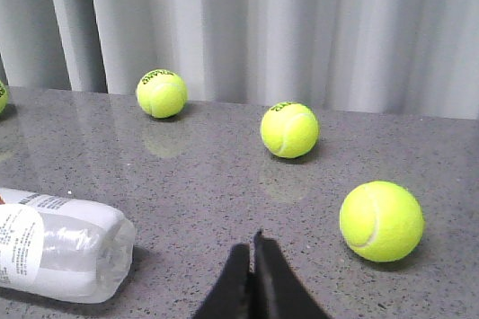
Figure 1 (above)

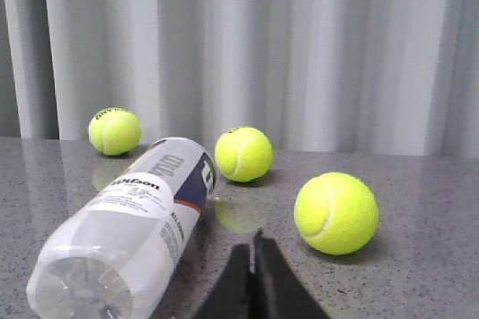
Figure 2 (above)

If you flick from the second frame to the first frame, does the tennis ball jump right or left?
right
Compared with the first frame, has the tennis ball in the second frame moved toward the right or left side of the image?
left
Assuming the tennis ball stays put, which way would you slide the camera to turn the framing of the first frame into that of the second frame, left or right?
right
